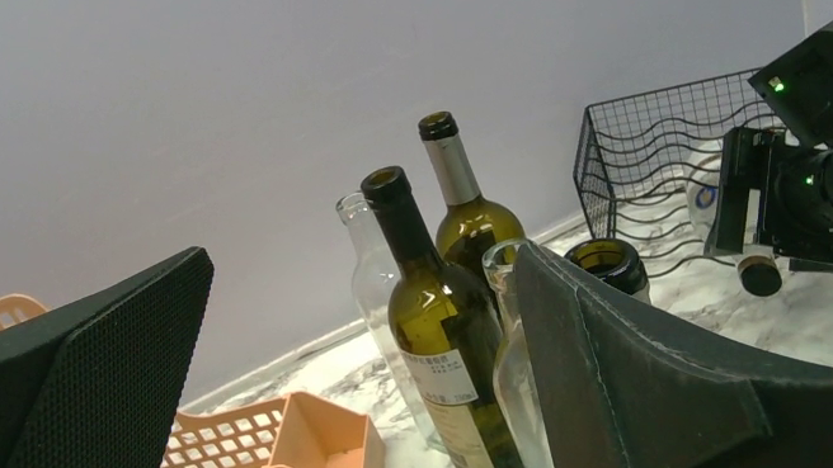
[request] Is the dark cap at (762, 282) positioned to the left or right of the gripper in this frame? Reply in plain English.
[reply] The answer is right.
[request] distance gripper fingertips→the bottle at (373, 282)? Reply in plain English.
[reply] About 285 mm straight-line.
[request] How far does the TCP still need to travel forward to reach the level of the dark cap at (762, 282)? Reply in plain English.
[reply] The dark cap at (762, 282): 148 mm.
